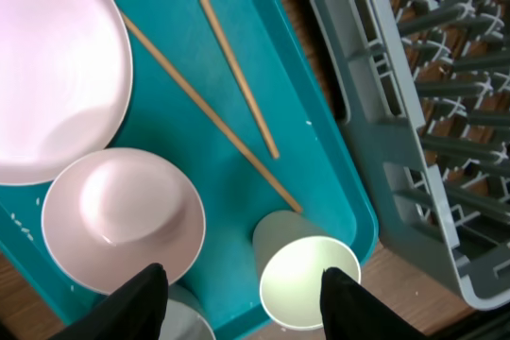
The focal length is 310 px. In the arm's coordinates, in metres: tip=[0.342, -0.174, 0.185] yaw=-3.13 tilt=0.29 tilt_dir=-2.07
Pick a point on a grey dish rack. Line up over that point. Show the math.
Grey dish rack: pixel (476, 260)
Where the gripper would land: (214, 165)
Error right in the picture ≈ 0.230 m
Error up in the picture ≈ -0.079 m
Picture right, in the arm's axes = (cos(yaw), sin(yaw)) = (cos(-3.13), sin(-3.13)) = (-1.000, -0.012)
Picture up, in the arm's axes = (-sin(yaw), cos(yaw)) = (0.012, -1.000)
Move = error right × picture right + error up × picture up = 0.230 × (-1.000, -0.012) + (-0.079) × (0.012, -1.000) = (-0.231, 0.076) m
Target = tip + move = (0.342, -0.174) + (-0.231, 0.076) = (0.111, -0.098) m
Distance to move = √((-0.231)² + 0.076²) = 0.243 m
Lined up before moving (within 0.02 m)? 0.243 ≥ 0.02, so no
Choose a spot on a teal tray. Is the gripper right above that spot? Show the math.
Teal tray: pixel (167, 127)
Where the gripper would land: (214, 165)
Error right in the picture ≈ -0.041 m
Error up in the picture ≈ 0.034 m
Picture right, in the arm's axes = (cos(yaw), sin(yaw)) = (cos(-3.13), sin(-3.13)) = (-1.000, -0.012)
Picture up, in the arm's axes = (-sin(yaw), cos(yaw)) = (0.012, -1.000)
Move = error right × picture right + error up × picture up = -0.041 × (-1.000, -0.012) + 0.034 × (0.012, -1.000) = (0.041, -0.034) m
Target = tip + move = (0.342, -0.174) + (0.041, -0.034) = (0.383, -0.208) m
Distance to move = √(0.041² + (-0.034)²) = 0.053 m
Lined up (within 0.02 m)? 0.053 ≥ 0.02, so no
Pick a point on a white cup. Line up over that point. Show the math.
White cup: pixel (318, 250)
Where the gripper would land: (214, 165)
Error right in the picture ≈ 0.079 m
Error up in the picture ≈ -0.058 m
Picture right, in the arm's axes = (cos(yaw), sin(yaw)) = (cos(-3.13), sin(-3.13)) = (-1.000, -0.012)
Picture up, in the arm's axes = (-sin(yaw), cos(yaw)) = (0.012, -1.000)
Move = error right × picture right + error up × picture up = 0.079 × (-1.000, -0.012) + (-0.058) × (0.012, -1.000) = (-0.080, 0.057) m
Target = tip + move = (0.342, -0.174) + (-0.080, 0.057) = (0.262, -0.117) m
Distance to move = √((-0.080)² + 0.057²) = 0.098 m
Lined up before moving (within 0.02 m)? 0.098 ≥ 0.02, so no
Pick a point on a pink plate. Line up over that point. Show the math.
Pink plate: pixel (38, 70)
Where the gripper would land: (214, 165)
Error right in the picture ≈ -0.138 m
Error up in the picture ≈ 0.080 m
Picture right, in the arm's axes = (cos(yaw), sin(yaw)) = (cos(-3.13), sin(-3.13)) = (-1.000, -0.012)
Picture up, in the arm's axes = (-sin(yaw), cos(yaw)) = (0.012, -1.000)
Move = error right × picture right + error up × picture up = -0.138 × (-1.000, -0.012) + 0.080 × (0.012, -1.000) = (0.139, -0.078) m
Target = tip + move = (0.342, -0.174) + (0.139, -0.078) = (0.481, -0.252) m
Distance to move = √(0.139² + (-0.078)²) = 0.159 m
Lined up before moving (within 0.02 m)? 0.159 ≥ 0.02, so no
